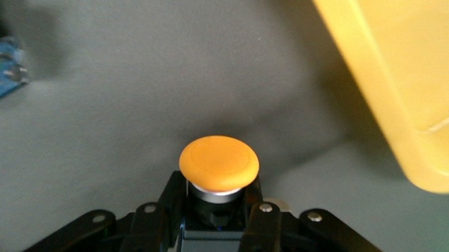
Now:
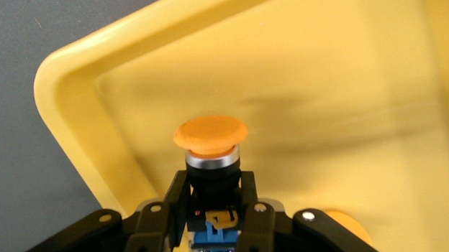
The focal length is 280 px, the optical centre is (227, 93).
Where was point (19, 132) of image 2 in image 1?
out of view
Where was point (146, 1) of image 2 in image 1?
out of view
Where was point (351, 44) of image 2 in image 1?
out of view
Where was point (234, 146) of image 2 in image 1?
moved
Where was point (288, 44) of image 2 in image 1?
out of view
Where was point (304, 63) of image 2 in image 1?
out of view
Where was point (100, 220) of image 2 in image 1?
on the gripper
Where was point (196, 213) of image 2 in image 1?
moved
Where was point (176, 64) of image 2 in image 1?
out of view
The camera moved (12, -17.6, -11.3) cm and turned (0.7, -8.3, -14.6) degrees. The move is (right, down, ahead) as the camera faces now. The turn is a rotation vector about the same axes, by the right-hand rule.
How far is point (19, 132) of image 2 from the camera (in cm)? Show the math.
In image 1: out of view, so can't triangulate
Depth: about 22.4 cm
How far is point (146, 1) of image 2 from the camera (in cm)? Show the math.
In image 1: out of view, so can't triangulate
Depth: about 17.6 cm
